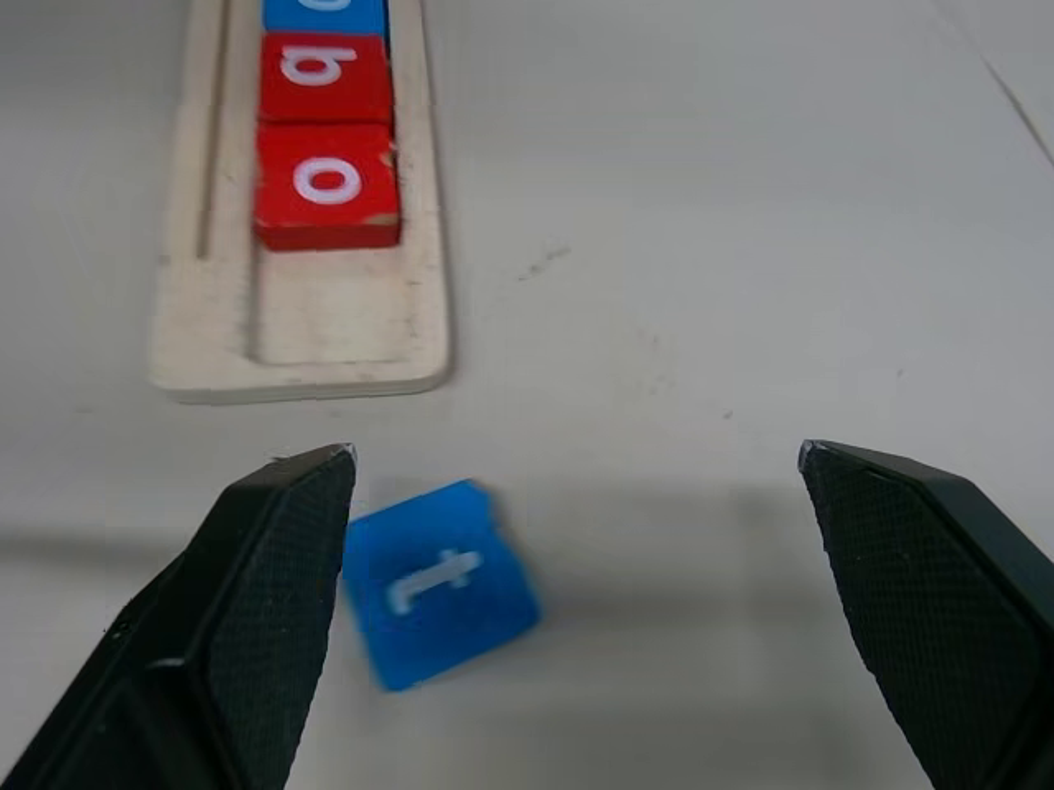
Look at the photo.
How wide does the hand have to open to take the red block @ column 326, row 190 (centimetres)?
3.1
